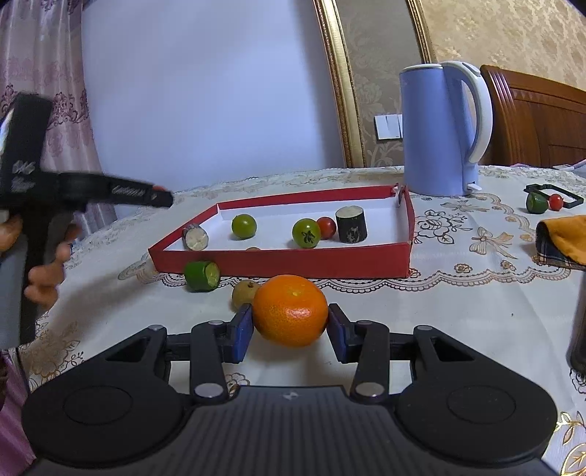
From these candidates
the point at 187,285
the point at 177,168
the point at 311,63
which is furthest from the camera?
the point at 177,168

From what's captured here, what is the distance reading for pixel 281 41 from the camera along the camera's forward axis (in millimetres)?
878

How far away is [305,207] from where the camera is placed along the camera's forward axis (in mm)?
432

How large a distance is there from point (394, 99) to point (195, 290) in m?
0.93

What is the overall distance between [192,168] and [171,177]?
0.12 m

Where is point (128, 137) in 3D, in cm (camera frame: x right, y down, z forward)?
(-79.8, -52.6, 112.2)

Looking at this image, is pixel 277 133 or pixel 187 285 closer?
pixel 187 285

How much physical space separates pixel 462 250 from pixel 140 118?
135.8cm

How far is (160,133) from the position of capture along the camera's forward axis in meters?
1.10

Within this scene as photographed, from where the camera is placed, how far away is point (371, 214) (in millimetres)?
377

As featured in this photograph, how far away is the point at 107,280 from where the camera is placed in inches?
13.82

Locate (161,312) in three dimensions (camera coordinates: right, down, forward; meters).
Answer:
(-0.131, 0.070, 0.255)

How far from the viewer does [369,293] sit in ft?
0.75

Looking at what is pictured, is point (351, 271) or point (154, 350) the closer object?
point (154, 350)

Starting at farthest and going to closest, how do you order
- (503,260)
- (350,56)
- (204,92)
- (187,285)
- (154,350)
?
(204,92) > (350,56) > (187,285) > (503,260) > (154,350)

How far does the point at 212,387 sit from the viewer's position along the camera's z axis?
58mm

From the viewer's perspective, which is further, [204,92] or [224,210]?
[204,92]

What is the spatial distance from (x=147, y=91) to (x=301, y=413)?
4.570 feet

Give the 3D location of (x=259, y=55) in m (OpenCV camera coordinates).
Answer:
(-0.117, -0.760, 0.915)

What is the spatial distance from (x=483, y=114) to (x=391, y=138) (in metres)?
0.64

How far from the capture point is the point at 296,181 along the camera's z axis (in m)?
0.68

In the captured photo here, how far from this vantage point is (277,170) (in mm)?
1106

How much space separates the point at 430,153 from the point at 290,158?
74.3 centimetres
